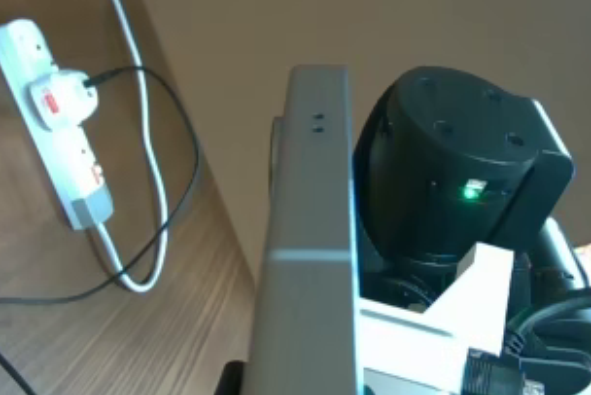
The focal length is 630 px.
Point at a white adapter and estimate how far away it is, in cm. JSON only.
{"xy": [55, 100], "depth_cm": 56.4}
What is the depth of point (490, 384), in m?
0.150
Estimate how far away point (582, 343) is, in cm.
26.9
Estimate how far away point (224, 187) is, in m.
1.024
